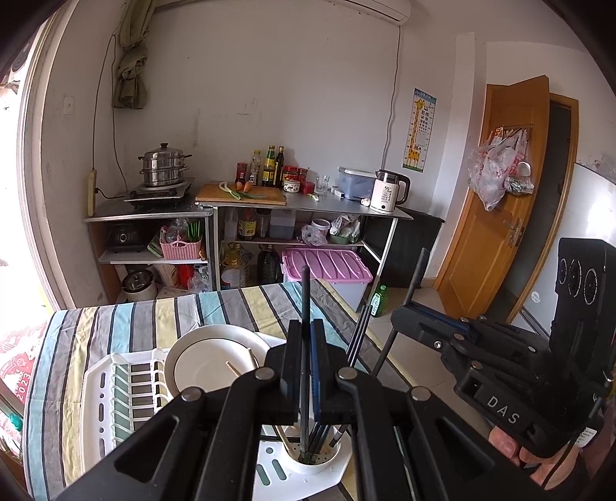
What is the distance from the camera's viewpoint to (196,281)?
131.0 centimetres

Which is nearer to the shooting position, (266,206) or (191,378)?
(191,378)

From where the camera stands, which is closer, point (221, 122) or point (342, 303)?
point (342, 303)

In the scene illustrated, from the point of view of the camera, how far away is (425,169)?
167.4cm

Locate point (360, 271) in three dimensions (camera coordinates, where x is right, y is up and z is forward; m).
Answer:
(0.355, -0.039, 1.472)

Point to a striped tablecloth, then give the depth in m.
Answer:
[127, 323], 0.374 m

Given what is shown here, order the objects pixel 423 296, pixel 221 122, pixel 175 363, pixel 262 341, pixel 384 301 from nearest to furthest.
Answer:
pixel 175 363
pixel 262 341
pixel 221 122
pixel 384 301
pixel 423 296

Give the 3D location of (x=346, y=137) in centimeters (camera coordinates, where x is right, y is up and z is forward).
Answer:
(28.3, 85.8, 141.5)

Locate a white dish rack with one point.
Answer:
(111,389)

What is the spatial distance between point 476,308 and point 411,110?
4.956 ft

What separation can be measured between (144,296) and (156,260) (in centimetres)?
29.5

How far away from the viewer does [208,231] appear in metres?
1.07

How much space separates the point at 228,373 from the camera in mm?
293

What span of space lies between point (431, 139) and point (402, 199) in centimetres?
85.3

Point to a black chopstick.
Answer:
(305, 296)

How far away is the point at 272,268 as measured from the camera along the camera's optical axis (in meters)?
1.59

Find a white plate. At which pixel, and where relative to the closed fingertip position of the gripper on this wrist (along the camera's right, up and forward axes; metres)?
(208, 366), offset (-0.135, -0.108, 0.162)

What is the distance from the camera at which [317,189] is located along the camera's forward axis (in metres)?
1.45

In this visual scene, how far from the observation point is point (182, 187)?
1031 millimetres

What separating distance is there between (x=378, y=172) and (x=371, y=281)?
0.66 metres

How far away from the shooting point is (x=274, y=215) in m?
1.45
